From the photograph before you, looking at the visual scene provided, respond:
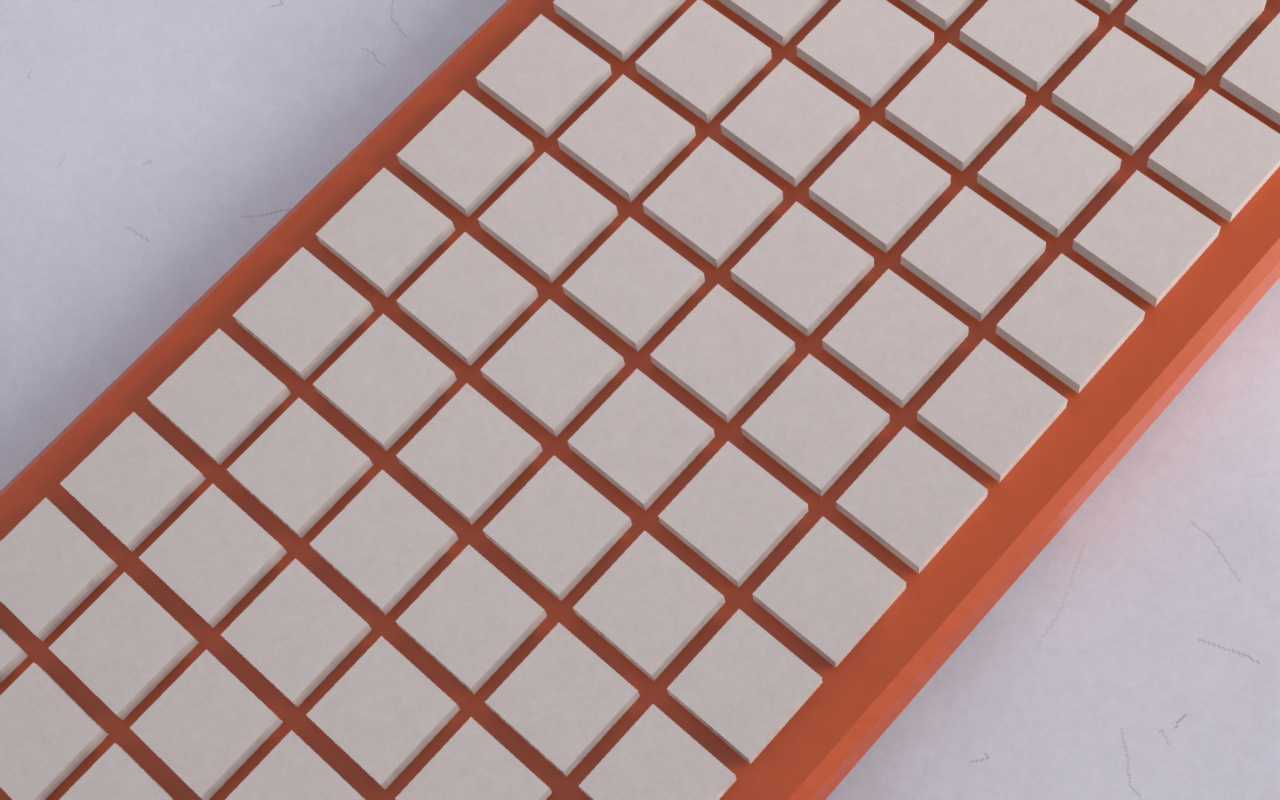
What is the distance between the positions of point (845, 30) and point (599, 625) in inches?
4.28

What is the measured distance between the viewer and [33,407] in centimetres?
35.9

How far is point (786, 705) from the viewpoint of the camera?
30.7 centimetres

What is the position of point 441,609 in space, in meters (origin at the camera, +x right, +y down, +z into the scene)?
(-0.030, 0.031, 0.318)

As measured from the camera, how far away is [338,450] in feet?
1.084

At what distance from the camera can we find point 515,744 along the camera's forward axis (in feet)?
1.023

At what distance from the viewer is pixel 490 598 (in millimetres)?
318

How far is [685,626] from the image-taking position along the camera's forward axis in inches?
12.32

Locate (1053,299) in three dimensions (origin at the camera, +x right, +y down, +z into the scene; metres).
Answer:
(0.064, -0.016, 0.327)

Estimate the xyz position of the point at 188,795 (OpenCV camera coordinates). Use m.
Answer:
(-0.067, 0.059, 0.314)

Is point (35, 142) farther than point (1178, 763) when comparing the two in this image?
Yes

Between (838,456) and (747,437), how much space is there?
0.049 ft

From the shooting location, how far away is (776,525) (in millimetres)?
318

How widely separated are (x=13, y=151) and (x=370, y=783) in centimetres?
14.2

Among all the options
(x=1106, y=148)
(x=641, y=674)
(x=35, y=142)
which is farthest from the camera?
(x=35, y=142)

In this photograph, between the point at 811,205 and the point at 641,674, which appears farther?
the point at 811,205

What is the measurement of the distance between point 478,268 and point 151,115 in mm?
79

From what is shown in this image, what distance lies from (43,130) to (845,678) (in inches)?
7.01

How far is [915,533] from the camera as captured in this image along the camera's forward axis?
1.033 ft

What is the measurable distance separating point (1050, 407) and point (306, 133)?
0.462ft

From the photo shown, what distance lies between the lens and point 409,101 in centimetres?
35.8

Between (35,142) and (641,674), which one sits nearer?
(641,674)

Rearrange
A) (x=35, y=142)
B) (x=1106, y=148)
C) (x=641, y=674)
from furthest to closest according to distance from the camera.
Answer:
(x=35, y=142), (x=1106, y=148), (x=641, y=674)
